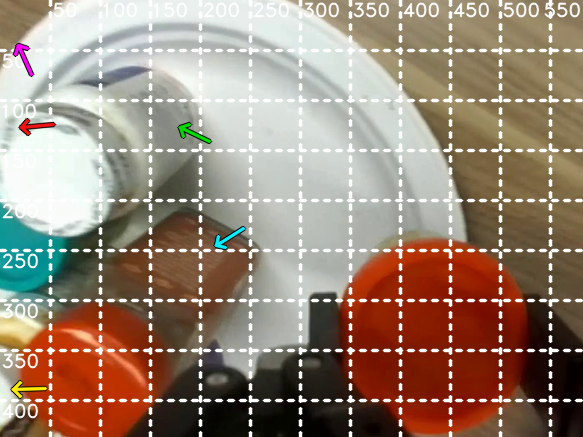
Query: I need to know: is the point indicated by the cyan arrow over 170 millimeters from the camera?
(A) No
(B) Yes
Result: (B) Yes
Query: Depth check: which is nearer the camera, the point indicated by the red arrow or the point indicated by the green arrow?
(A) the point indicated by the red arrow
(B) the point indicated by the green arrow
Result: (A) the point indicated by the red arrow
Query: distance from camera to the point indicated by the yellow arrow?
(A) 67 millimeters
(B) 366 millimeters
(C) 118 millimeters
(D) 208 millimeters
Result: (D) 208 millimeters
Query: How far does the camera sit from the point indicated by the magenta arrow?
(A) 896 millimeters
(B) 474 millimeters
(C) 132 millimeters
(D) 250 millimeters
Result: (D) 250 millimeters
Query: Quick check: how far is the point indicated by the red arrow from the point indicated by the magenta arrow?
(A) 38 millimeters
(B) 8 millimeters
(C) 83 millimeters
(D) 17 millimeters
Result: (C) 83 millimeters
